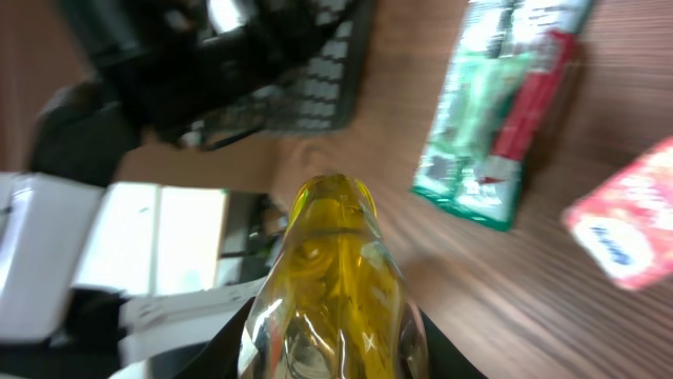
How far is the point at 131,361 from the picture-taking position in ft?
1.16

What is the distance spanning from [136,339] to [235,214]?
229.8 centimetres

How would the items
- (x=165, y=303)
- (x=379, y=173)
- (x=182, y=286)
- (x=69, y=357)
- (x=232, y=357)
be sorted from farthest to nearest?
(x=182, y=286) > (x=379, y=173) > (x=165, y=303) > (x=69, y=357) > (x=232, y=357)

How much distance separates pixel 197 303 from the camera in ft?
1.41

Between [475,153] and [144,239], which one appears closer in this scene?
[475,153]

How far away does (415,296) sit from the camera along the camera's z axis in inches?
19.23

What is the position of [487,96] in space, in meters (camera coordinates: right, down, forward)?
(0.158, -0.095, 0.346)

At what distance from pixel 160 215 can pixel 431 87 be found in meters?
2.57

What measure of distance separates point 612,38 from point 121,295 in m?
0.56

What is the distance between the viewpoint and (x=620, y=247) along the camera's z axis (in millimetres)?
194

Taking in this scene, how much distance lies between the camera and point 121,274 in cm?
262.1

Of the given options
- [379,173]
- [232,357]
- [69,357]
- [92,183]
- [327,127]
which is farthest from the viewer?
[327,127]

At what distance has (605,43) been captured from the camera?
0.30m

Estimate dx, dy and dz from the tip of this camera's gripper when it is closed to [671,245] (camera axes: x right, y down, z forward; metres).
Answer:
(0.176, -0.005, 0.081)

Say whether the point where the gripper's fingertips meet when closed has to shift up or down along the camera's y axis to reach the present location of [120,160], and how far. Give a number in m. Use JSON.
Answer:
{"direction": "up", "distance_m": 0.057}

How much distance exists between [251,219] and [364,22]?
2.25 meters

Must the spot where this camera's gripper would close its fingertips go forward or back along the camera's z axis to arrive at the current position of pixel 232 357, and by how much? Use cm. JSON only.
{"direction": "back", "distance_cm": 3.2}

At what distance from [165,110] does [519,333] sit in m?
0.40

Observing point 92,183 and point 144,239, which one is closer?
point 92,183

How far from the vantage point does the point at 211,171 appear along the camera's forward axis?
0.93 metres

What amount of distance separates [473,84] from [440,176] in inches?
4.76

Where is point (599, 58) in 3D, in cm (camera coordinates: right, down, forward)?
(23.7, -11.6, 30.0)

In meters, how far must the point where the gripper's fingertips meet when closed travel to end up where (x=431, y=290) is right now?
0.41

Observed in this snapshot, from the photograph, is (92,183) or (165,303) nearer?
(92,183)

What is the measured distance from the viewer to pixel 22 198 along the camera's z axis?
0.850 feet

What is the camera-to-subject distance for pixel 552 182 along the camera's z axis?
13.01 inches

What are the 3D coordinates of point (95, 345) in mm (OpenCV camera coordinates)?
(-243, 160, 344)
